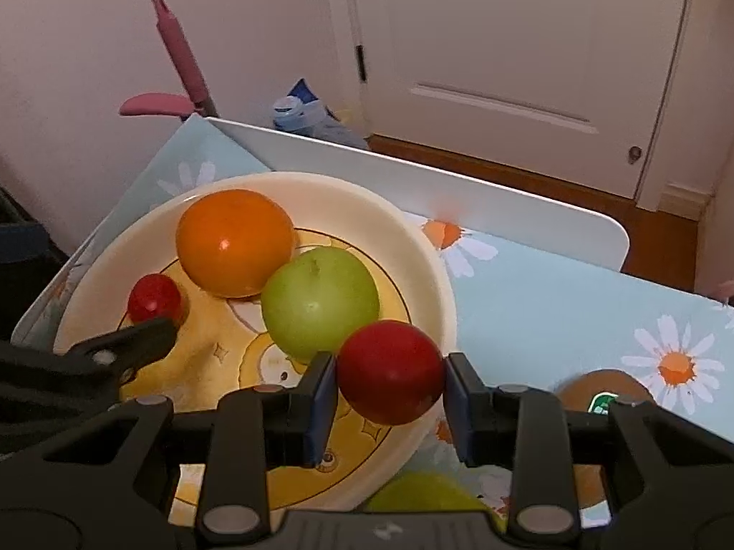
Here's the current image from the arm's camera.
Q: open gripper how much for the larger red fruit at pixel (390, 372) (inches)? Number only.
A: 1.1
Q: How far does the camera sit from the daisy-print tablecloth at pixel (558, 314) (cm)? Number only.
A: 25.8
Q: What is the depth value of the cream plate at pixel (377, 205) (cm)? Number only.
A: 27.2
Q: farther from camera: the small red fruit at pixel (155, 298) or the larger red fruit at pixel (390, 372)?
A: small red fruit
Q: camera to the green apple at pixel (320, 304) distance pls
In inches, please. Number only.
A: 8.6
